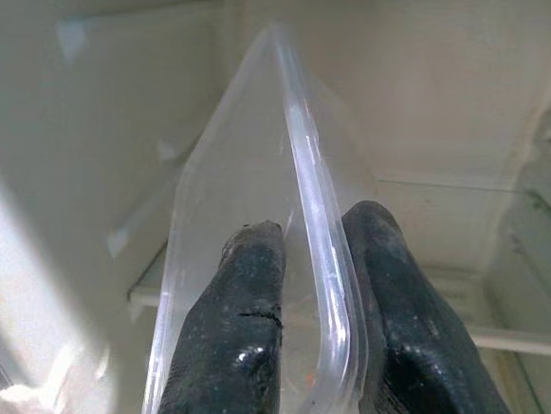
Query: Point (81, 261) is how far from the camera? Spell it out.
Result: Twenty-three centimetres
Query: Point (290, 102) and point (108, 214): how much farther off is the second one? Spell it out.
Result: Fifteen centimetres
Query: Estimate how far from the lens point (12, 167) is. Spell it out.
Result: Eighteen centimetres
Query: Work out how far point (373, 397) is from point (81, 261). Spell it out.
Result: Twenty-one centimetres
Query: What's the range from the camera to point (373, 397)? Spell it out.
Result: Six centimetres
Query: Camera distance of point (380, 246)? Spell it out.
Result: Seven centimetres
